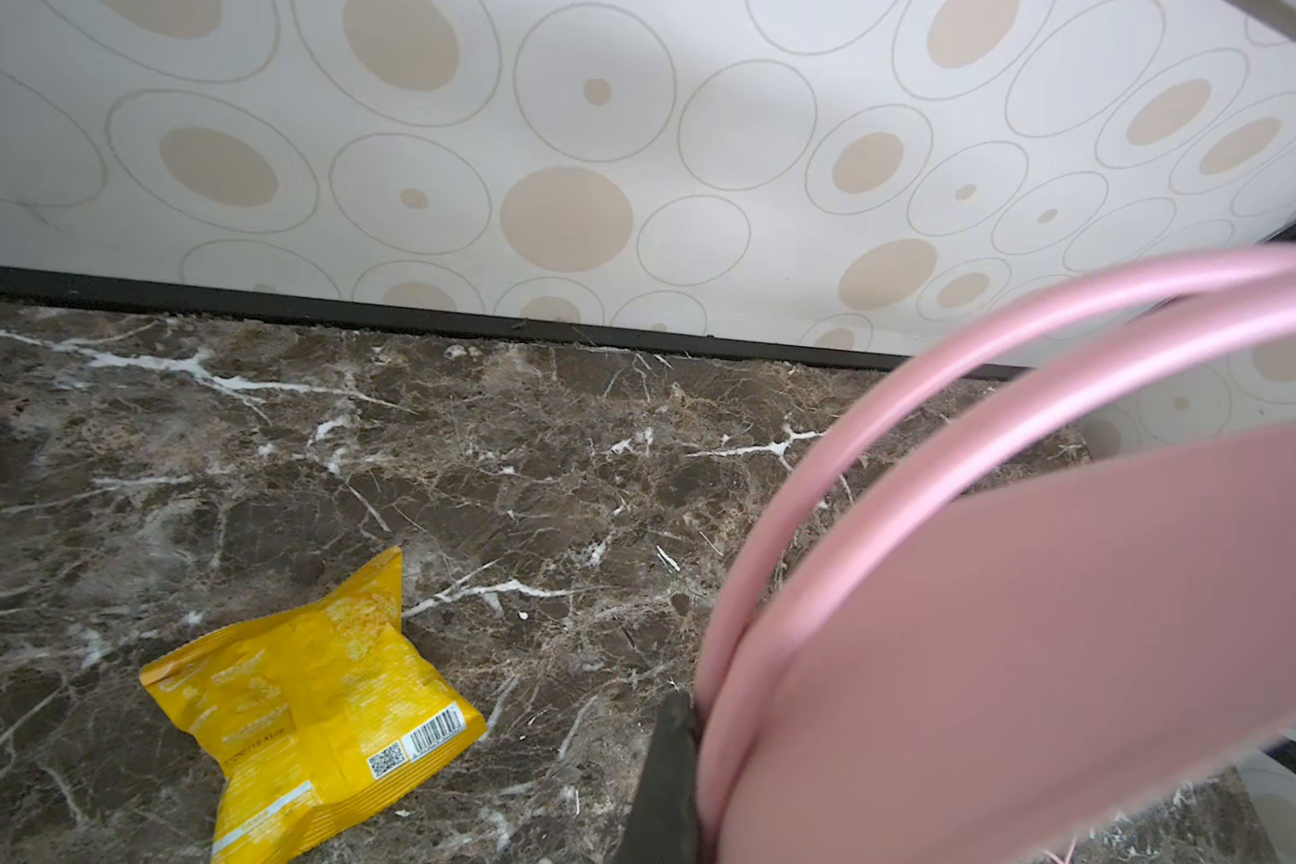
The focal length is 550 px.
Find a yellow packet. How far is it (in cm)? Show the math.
Position in the image: (308, 696)
Edge pixels: (252, 620), (353, 823)
Apparent size = sqrt((353 - 252)^2 + (823 - 620)^2) = 227 px
Physical size ≈ 12.6 cm
Depth = focal length * physical size / apparent size = 550 * 12.6 / 227 = 30.5 cm
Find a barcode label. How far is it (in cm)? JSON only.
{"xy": [444, 723], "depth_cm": 31.2}
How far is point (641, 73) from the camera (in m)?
0.35
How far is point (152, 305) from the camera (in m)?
0.40
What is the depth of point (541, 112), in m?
0.36
